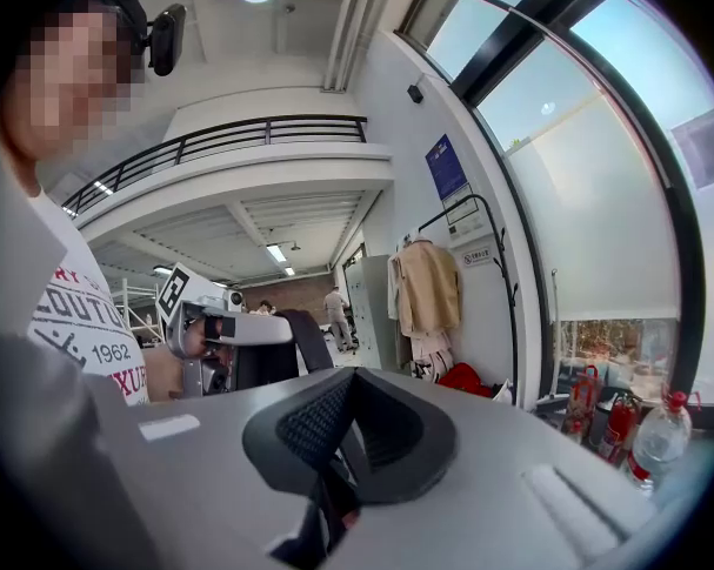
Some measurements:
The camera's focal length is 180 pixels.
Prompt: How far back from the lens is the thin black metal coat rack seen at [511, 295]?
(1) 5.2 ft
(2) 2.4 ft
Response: 2

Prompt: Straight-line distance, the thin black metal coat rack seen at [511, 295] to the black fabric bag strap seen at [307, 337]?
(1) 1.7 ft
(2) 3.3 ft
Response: 2

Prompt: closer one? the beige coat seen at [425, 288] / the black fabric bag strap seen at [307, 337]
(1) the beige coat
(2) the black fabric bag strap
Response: 2

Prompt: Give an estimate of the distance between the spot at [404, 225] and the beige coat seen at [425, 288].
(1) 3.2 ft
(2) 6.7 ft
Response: 1

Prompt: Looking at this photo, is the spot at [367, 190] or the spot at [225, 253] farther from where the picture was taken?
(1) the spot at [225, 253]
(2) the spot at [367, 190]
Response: 1

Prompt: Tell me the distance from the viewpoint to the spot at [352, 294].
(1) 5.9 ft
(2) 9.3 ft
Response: 2

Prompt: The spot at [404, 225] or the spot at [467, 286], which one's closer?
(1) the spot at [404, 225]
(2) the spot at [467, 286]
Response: 2

